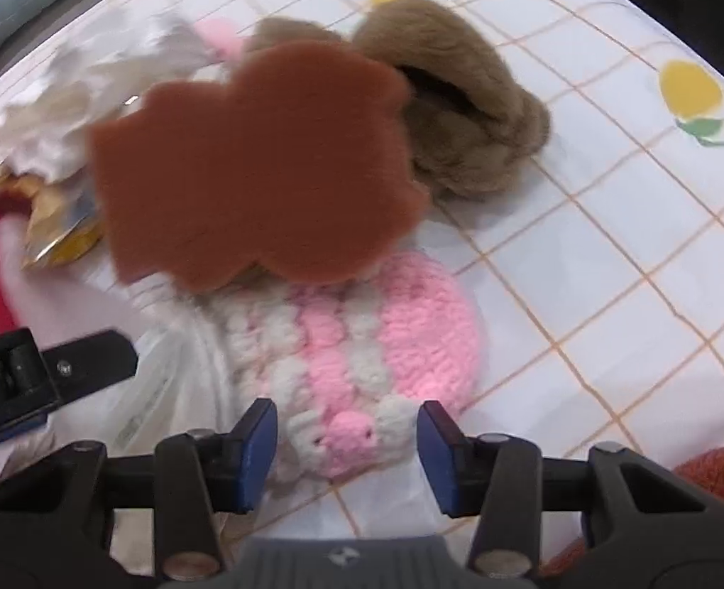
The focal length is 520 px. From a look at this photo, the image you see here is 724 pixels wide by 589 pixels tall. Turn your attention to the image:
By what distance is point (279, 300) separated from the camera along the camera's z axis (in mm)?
188

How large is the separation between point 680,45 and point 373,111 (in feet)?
0.732

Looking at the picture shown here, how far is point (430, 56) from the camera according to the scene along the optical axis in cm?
15.5

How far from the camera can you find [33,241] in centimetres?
23.0

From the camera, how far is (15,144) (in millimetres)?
210

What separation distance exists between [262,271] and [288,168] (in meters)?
0.048

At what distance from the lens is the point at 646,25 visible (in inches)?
9.86

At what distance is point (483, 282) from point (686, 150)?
12.1cm

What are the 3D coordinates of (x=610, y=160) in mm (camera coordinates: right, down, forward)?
(114, -60, 219)

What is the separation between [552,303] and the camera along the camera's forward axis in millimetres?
199

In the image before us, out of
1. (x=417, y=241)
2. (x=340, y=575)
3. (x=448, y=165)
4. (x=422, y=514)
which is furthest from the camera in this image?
(x=417, y=241)

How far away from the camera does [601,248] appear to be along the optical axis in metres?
0.203

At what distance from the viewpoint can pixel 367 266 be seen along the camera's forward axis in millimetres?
161

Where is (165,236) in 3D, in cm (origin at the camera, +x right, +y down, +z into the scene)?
(-6.9, -2.0, 17.7)

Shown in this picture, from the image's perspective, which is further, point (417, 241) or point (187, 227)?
point (417, 241)

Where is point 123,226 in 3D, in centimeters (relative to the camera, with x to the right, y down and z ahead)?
(-8.8, -2.5, 18.1)

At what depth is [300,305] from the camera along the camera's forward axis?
187mm

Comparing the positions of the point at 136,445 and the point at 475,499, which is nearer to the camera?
the point at 475,499

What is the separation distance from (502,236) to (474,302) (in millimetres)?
32

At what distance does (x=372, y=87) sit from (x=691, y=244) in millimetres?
150

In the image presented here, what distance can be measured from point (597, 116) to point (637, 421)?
14.6 centimetres

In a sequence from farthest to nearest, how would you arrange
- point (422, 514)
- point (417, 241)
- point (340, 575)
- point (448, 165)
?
1. point (417, 241)
2. point (448, 165)
3. point (422, 514)
4. point (340, 575)

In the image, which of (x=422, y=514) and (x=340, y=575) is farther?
(x=422, y=514)
